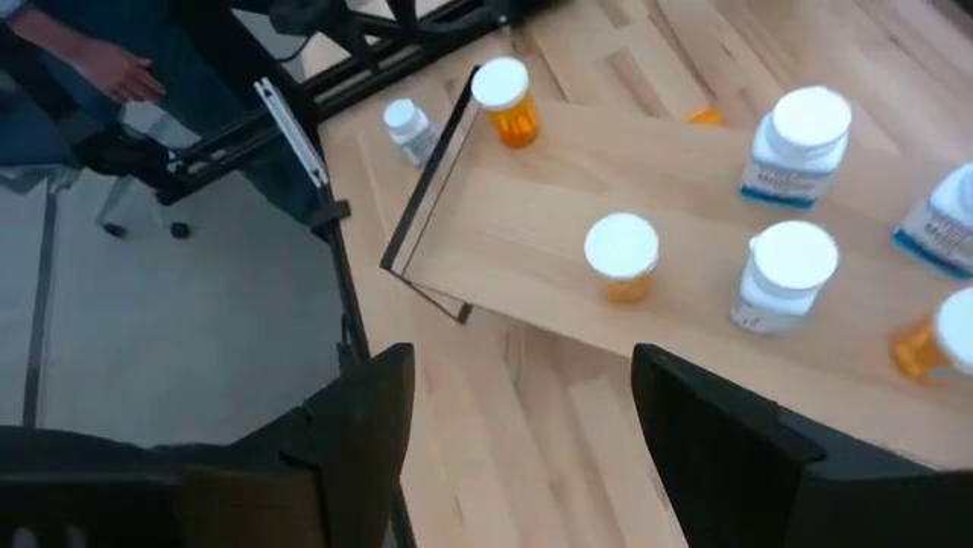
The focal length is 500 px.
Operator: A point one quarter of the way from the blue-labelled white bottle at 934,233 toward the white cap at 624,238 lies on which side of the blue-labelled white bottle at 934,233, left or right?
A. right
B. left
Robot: B.
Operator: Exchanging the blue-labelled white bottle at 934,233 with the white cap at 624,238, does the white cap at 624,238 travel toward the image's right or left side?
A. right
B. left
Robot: A.
